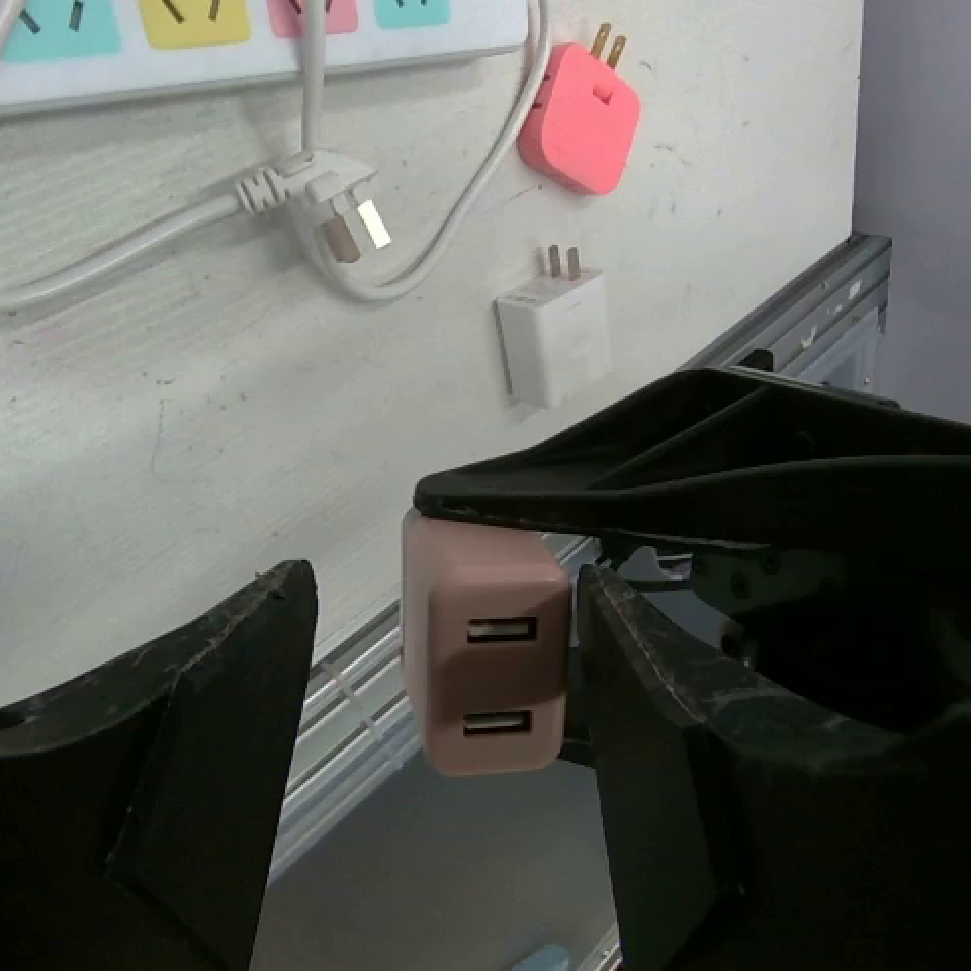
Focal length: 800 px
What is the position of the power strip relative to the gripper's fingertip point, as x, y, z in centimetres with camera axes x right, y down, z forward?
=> [-10.6, -14.1, 7.2]
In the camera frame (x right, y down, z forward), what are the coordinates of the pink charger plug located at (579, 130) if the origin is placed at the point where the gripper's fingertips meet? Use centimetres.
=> [5.7, -19.2, 23.2]
